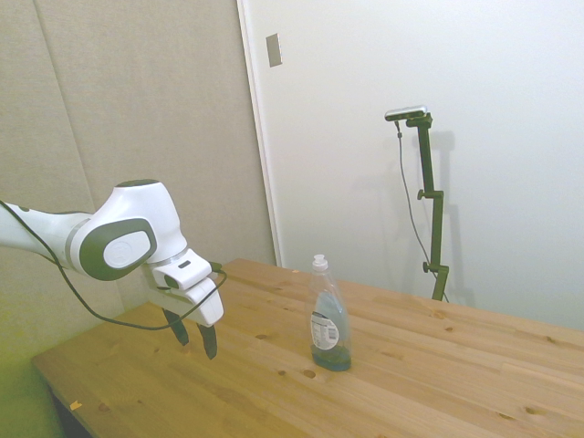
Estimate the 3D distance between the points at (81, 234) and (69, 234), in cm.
3.9
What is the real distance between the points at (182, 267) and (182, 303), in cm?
7.7
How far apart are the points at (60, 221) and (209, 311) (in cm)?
27.6
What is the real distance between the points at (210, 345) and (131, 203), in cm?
29.8
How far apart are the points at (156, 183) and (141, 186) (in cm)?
2.6
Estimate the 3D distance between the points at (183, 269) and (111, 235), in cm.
13.0
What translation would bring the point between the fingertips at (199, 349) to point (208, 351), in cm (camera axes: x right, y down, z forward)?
2.9, -1.1, -4.6
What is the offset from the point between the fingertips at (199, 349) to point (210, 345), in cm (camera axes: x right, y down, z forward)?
3.2, -2.3, -4.6
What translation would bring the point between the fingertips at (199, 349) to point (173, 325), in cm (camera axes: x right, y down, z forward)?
-5.1, -4.6, 0.2
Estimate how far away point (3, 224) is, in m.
0.506
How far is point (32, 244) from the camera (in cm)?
54.4
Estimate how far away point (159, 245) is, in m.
0.583
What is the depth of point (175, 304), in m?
0.655
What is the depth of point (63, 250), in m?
0.541
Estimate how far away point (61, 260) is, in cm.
55.7
